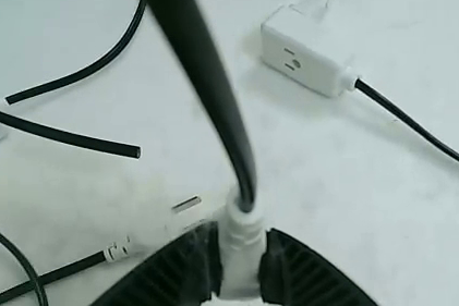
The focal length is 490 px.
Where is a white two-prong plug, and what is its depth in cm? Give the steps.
Pixel: (242, 224)
Edges: (219, 243), (267, 242)
Span in the image = √((267 - 219)² + (243 - 242)²) = 48 px
Physical span ≈ 1.2 cm
Distance from the camera = focal length × physical span / span in the image = 490 × 1.2 / 48 = 12.2 cm
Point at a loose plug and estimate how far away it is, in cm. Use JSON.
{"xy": [152, 228], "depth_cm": 24.2}
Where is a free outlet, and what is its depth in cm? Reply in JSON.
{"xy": [305, 61], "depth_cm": 24.6}
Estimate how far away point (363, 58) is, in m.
0.267
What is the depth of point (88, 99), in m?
0.278
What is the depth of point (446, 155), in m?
0.239
